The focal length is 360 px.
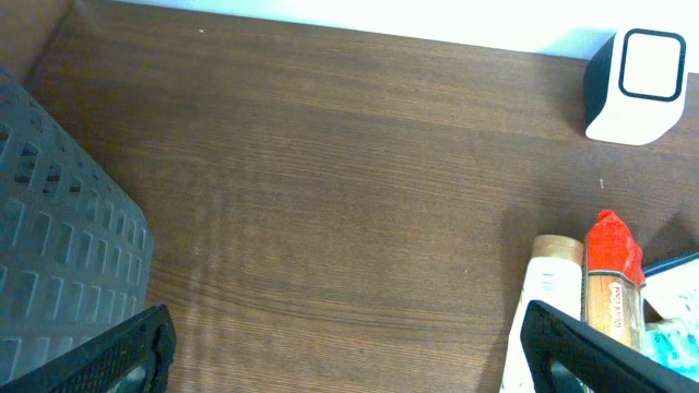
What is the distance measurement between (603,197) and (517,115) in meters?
0.152

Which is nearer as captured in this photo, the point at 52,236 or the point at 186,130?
the point at 52,236

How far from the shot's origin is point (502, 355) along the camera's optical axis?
1.232 ft

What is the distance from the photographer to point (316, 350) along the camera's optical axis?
14.67 inches

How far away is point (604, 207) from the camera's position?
44.1 cm

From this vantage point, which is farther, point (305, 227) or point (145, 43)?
point (145, 43)

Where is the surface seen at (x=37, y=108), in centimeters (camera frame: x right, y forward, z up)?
(-20.7, 23.1, 5.9)

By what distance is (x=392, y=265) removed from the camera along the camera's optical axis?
1.340 ft

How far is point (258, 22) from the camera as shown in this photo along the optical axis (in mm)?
541

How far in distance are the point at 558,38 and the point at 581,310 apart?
1.246ft

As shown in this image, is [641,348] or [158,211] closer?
[641,348]

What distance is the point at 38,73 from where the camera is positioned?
1.629ft

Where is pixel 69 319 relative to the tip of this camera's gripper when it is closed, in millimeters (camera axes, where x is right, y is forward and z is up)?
(-203, 159, -55)

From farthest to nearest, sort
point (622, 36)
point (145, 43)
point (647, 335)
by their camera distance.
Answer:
point (145, 43), point (622, 36), point (647, 335)

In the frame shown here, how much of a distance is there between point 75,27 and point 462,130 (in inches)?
23.27

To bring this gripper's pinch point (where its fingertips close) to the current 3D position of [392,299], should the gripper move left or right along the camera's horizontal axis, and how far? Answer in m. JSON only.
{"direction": "right", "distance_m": 0.047}

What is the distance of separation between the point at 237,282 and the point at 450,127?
334mm

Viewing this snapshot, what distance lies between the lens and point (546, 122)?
48.6cm

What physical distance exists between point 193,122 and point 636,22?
58.4cm

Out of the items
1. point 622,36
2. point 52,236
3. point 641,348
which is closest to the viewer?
point 52,236

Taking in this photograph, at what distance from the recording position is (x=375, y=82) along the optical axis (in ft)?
1.656

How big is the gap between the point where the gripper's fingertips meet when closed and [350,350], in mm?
306

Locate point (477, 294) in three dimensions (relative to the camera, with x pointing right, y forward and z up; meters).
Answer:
(0.143, 0.399, -0.109)

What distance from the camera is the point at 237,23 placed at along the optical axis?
539 mm

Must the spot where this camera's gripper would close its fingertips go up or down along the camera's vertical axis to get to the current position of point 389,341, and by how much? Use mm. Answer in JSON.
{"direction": "down", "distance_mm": 120}

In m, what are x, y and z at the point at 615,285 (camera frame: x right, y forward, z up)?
(0.259, 0.344, -0.086)

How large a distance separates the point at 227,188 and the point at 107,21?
352mm
